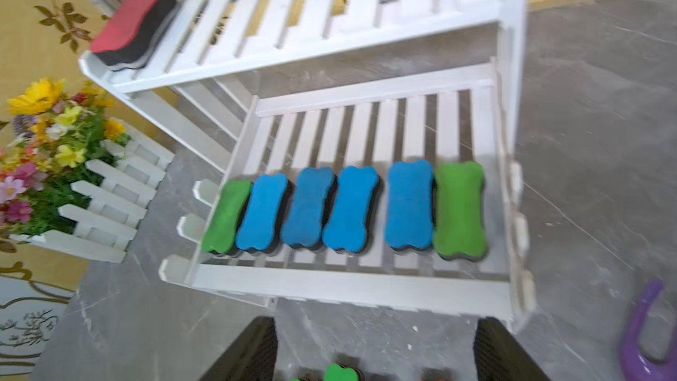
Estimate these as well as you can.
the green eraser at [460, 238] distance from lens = 22 cm
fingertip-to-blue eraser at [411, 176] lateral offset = 3 cm to the right
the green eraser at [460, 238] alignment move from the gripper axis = 6 cm to the right, 6 cm down
